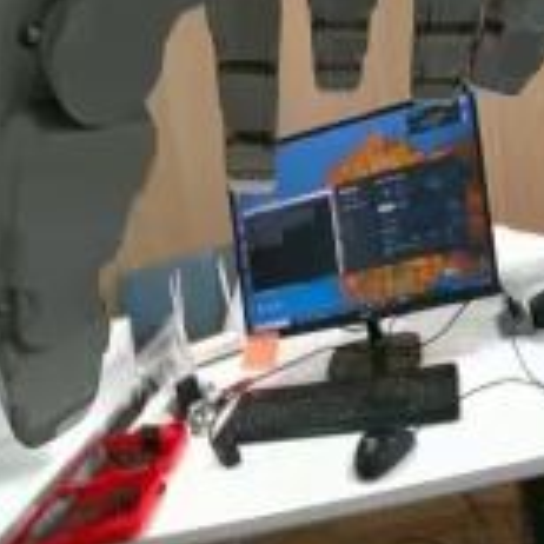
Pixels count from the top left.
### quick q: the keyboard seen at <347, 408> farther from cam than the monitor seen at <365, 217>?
Nope

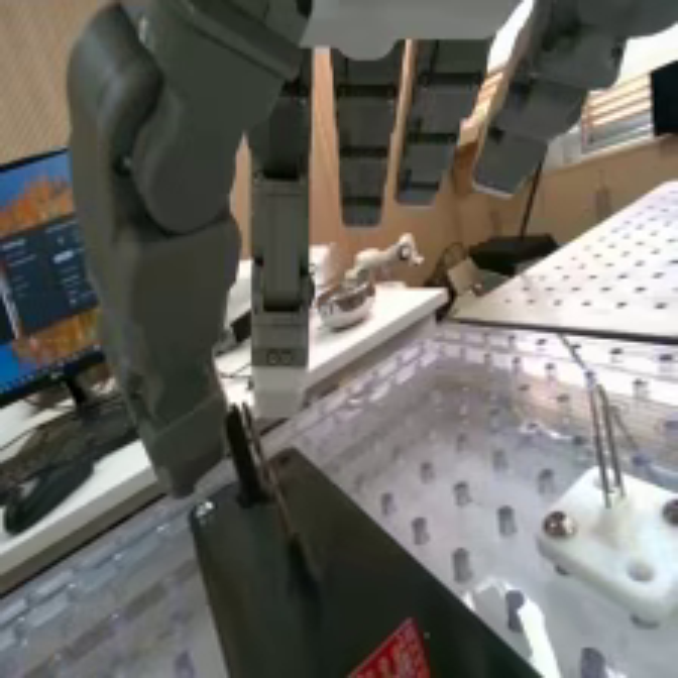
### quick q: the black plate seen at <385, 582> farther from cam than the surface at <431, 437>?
Nope

